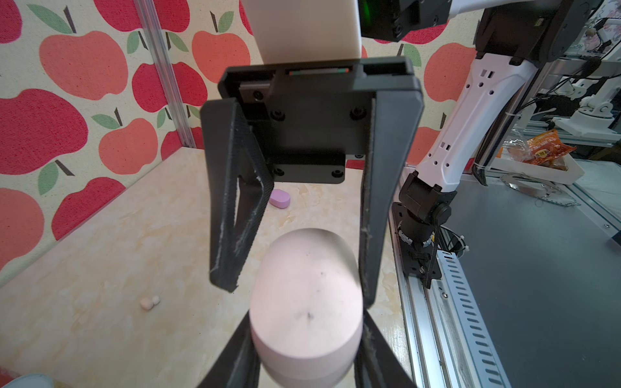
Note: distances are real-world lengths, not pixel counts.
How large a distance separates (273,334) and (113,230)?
600 mm

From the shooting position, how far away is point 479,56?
12.26 inches

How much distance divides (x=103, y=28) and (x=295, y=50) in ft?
2.409

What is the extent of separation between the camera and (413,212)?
1.378 feet

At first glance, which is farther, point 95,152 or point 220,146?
point 95,152

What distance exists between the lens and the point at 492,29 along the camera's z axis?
284 mm

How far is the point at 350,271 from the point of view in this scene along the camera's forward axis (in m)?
0.089

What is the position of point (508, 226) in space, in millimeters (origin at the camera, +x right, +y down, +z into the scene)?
(494, 84, 530)

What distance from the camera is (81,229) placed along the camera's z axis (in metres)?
0.493

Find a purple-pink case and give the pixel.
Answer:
[280, 198]

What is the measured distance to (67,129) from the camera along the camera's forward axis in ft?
1.625

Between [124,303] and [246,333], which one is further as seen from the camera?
[124,303]

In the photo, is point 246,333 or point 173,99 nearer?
point 246,333

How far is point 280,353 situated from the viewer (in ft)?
0.214

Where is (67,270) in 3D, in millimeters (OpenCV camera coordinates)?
(-457, 144, 415)

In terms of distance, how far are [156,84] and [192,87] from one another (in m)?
0.107

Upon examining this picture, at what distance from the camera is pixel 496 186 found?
0.655 metres

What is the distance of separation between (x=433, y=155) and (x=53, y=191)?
0.789 meters
